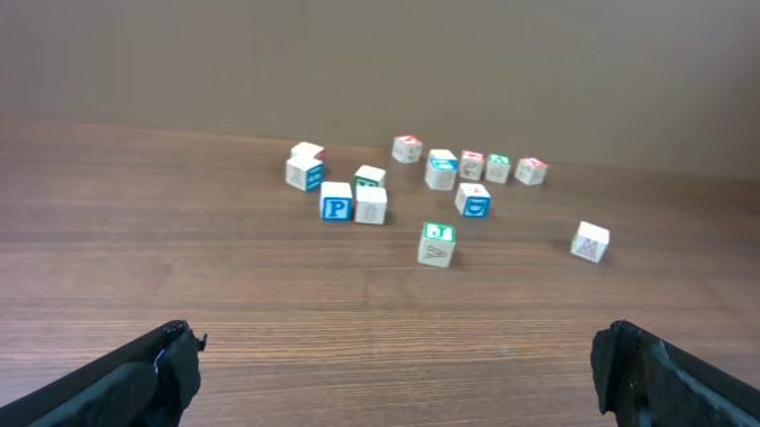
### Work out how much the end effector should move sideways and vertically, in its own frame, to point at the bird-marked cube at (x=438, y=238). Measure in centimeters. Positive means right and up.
[3.2, -14.2]

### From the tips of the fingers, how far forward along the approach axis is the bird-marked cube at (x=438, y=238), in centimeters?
27.0

